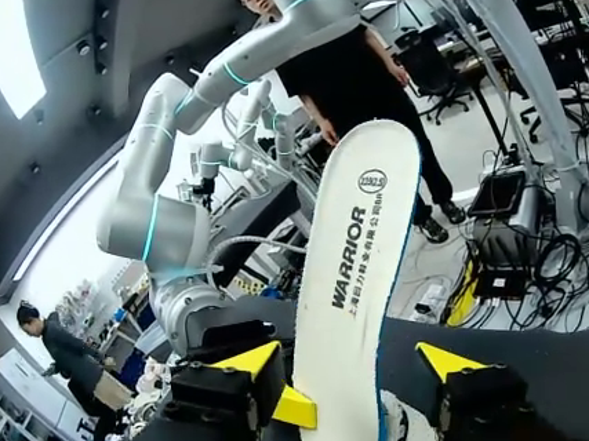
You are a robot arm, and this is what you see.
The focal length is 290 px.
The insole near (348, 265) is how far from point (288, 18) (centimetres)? 47.7 cm
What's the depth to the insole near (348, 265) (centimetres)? 13.7 cm
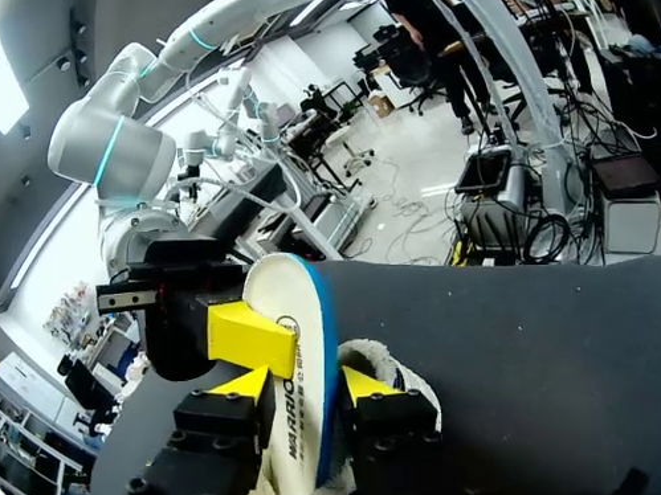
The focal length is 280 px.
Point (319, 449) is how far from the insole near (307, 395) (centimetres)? 2.3 cm
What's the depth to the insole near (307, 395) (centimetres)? 9.9 cm
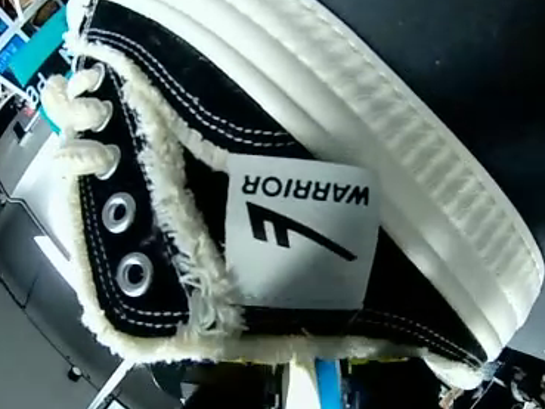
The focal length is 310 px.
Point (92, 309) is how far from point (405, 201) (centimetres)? 8.7 cm
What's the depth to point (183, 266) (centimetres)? 7.5 cm
